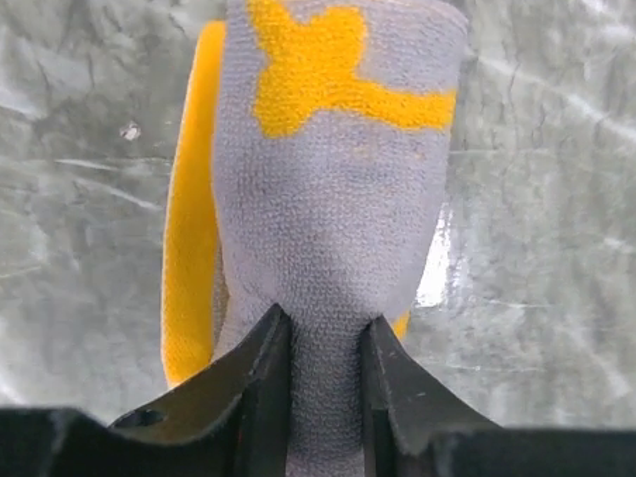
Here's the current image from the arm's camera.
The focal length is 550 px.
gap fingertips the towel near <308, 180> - 2 inches
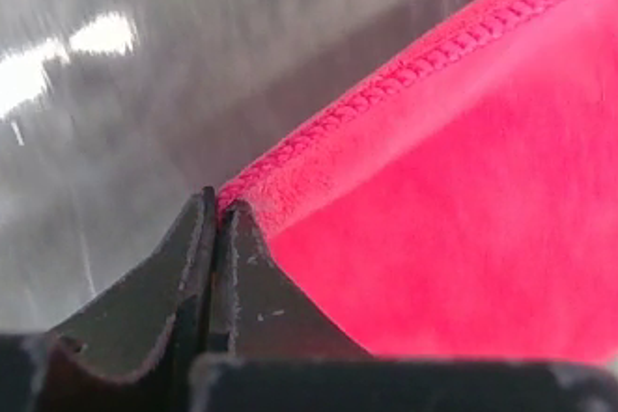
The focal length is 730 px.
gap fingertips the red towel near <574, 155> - 8 inches
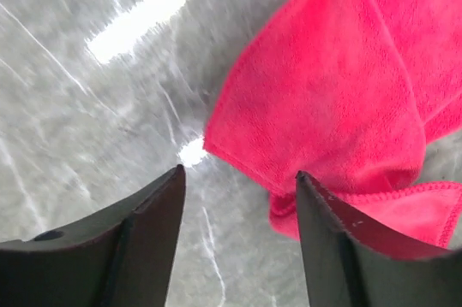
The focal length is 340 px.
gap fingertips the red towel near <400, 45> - 5 inches
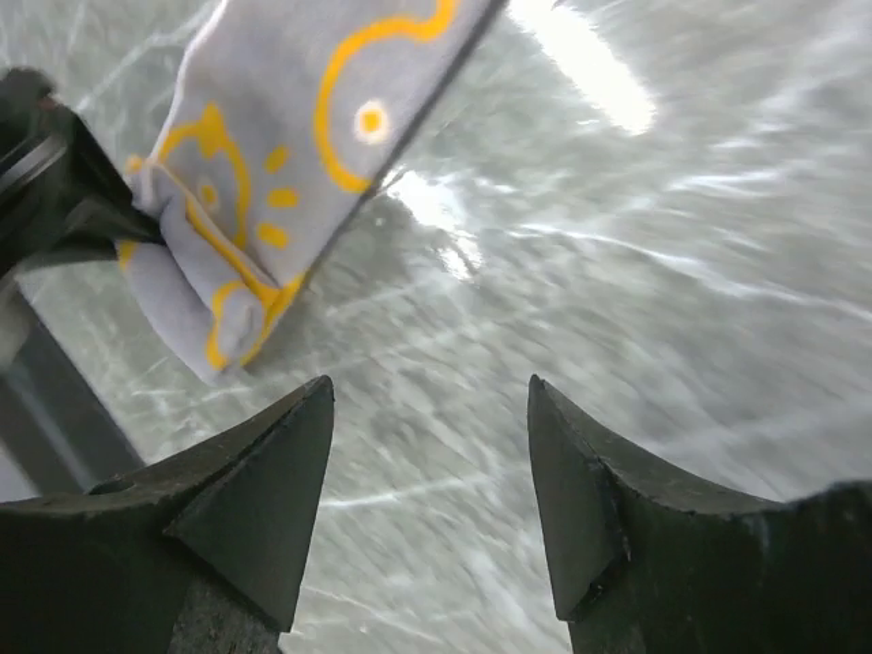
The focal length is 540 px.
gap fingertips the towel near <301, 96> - 7 inches
